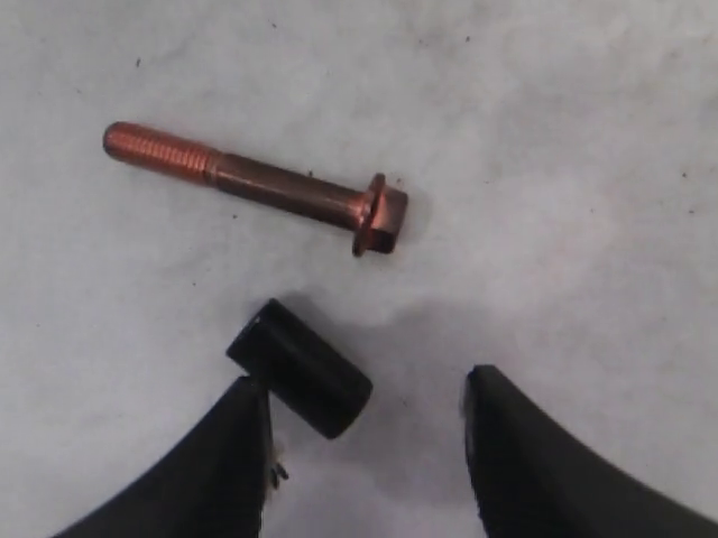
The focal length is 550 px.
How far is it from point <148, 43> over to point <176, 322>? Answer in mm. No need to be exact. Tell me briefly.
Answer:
~64 mm
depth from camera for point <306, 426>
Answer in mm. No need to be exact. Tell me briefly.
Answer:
140 mm from the camera.
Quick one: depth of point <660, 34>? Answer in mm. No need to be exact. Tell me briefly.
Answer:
Maybe 110 mm.
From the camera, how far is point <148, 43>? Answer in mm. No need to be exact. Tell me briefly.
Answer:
About 117 mm from the camera.
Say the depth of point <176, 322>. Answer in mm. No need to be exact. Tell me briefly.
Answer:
Depth: 134 mm.
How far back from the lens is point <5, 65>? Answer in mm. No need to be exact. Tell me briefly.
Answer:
Estimated at 120 mm.
